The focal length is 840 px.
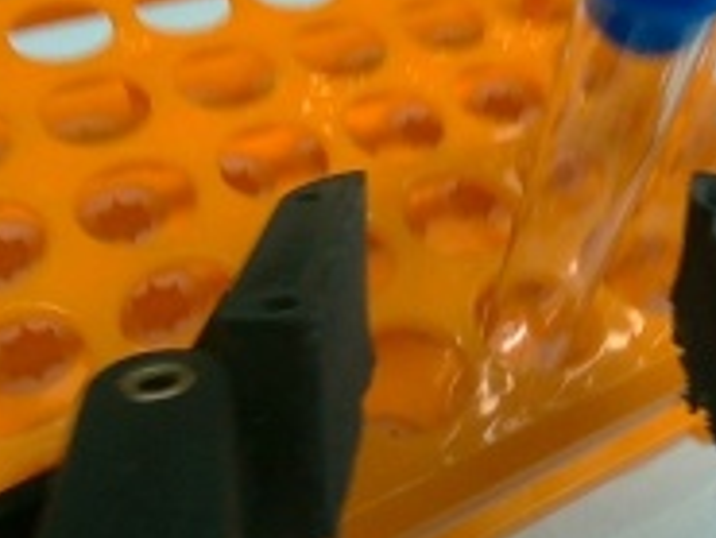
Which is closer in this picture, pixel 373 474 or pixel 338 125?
pixel 373 474

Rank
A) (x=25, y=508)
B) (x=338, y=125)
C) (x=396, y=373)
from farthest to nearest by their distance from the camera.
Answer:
(x=338, y=125)
(x=396, y=373)
(x=25, y=508)

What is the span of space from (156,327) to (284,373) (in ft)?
0.187

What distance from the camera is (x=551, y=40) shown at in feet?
0.541

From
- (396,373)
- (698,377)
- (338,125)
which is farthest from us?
(338,125)

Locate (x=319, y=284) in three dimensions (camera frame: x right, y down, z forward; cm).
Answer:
(-0.3, 0.1, 7.9)

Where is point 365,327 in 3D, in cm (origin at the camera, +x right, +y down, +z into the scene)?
(0.1, 0.6, 9.4)

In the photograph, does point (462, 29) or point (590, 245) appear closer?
point (590, 245)

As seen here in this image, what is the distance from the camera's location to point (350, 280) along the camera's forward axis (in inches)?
3.49

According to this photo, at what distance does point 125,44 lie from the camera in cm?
15.6

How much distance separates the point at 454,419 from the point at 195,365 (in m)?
0.051

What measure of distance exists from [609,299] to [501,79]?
5.3 cm

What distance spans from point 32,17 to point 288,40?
4.7cm

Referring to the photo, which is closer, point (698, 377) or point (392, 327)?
point (698, 377)

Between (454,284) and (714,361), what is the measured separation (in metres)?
0.046

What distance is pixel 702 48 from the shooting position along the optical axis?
0.083 m

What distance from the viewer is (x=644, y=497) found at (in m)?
0.159

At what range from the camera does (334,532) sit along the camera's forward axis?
3.25 inches

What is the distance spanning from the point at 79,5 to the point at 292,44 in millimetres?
41

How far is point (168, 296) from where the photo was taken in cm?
12.8

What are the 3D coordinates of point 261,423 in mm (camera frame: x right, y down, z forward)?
(-8, 14, 77)

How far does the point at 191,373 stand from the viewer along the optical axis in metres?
0.073

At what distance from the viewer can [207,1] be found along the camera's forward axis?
0.173 meters
